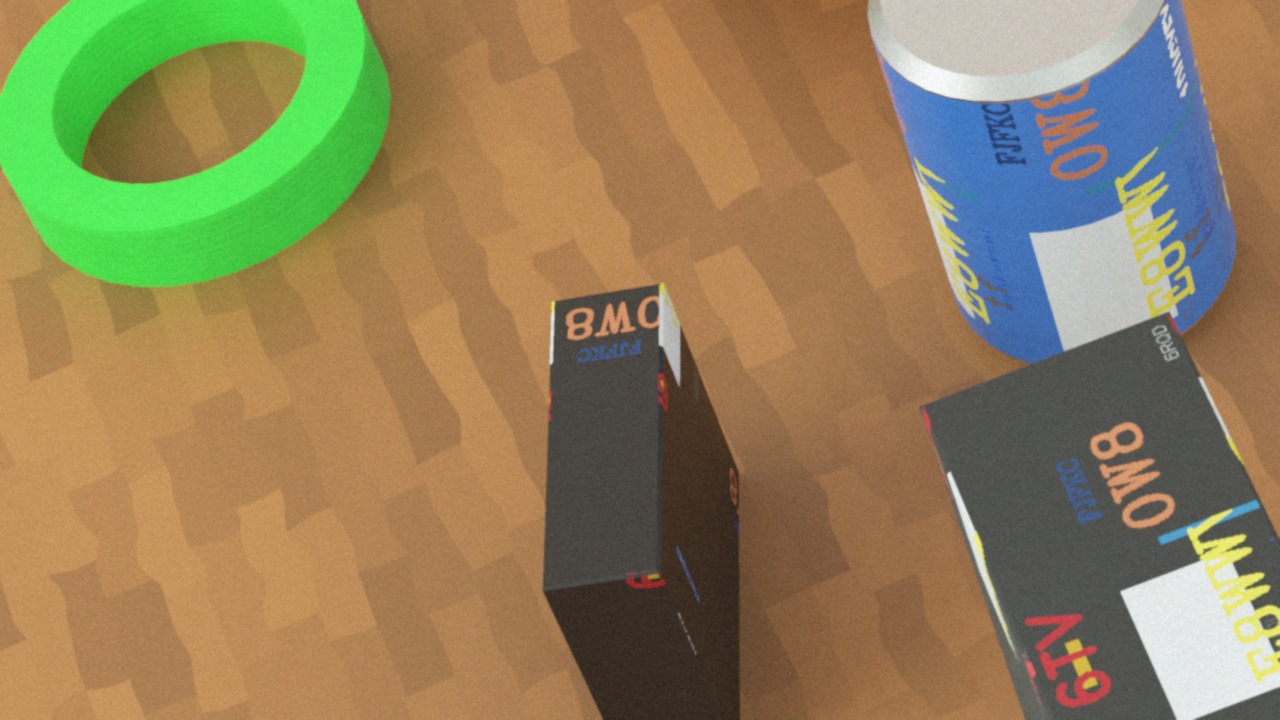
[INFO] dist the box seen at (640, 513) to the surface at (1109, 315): 14.5 cm
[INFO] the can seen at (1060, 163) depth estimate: 101.3 cm
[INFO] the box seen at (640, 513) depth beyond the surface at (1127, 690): 22.1 cm
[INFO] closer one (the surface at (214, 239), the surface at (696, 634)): the surface at (696, 634)
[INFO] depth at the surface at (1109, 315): 105.5 cm
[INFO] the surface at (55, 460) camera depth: 115.0 cm
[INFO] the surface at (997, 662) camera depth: 102.6 cm
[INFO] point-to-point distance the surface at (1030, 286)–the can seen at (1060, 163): 4.7 cm
